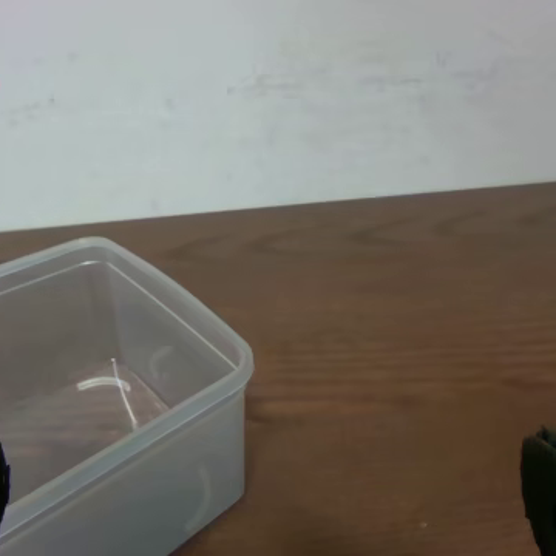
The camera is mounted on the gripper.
Q: Looking down the gripper's axis, how far ahead of the tips is the container at x=57, y=354? Use centimeters. Roughly is fine. Leave out the unit.
A: 22
Q: In the left-right direction, how far is the container at x=57, y=354 from the fingers? Use centimeters. Roughly is fine. Leave out the unit. Positive means right.
A: -16
